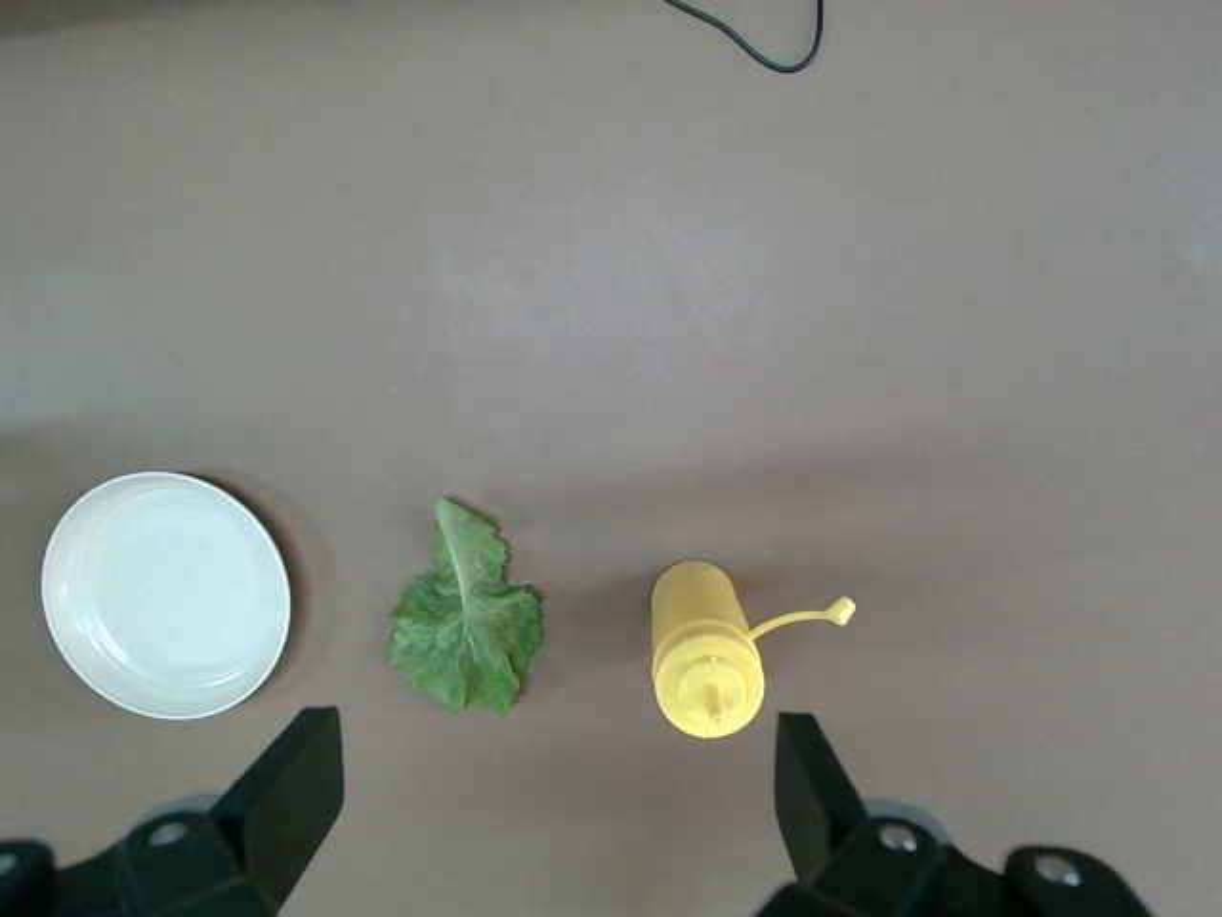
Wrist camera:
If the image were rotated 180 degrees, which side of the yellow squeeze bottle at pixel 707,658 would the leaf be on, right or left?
right

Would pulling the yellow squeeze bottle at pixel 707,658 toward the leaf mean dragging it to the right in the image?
no

